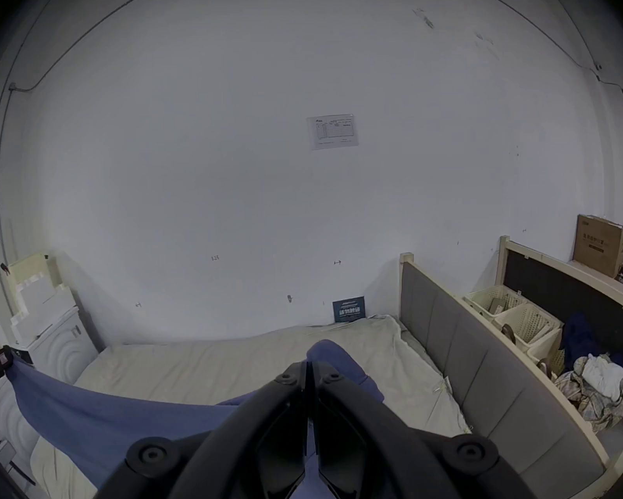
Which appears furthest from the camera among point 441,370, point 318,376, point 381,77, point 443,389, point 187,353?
point 187,353

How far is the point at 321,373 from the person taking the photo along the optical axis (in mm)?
87

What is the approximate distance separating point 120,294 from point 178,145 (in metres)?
0.99

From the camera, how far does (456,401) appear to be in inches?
19.97

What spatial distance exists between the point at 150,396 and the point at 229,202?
0.99 meters

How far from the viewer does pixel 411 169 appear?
1.00 metres

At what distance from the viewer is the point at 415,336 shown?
2.843 ft

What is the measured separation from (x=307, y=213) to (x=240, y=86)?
0.72 meters

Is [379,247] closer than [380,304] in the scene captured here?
Yes

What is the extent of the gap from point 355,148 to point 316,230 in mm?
435

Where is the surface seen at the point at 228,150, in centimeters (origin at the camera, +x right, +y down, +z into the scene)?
(-38.7, -46.8, 93.2)

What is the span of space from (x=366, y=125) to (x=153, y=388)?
1.60 metres

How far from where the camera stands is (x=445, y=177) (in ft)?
3.34

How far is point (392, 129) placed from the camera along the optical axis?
94.8 cm

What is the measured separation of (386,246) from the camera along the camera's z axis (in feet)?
3.59

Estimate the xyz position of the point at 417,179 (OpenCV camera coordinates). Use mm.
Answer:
(537, -362, 1018)

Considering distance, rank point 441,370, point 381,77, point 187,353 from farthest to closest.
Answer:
point 187,353
point 381,77
point 441,370

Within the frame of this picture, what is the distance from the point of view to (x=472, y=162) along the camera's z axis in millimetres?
999

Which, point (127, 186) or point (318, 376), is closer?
point (318, 376)

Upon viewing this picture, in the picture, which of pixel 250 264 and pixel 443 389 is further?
pixel 250 264

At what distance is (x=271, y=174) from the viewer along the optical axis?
977 millimetres

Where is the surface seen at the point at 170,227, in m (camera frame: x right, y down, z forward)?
(-0.726, -0.125, 0.998)

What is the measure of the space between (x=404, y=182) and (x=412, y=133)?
0.26m
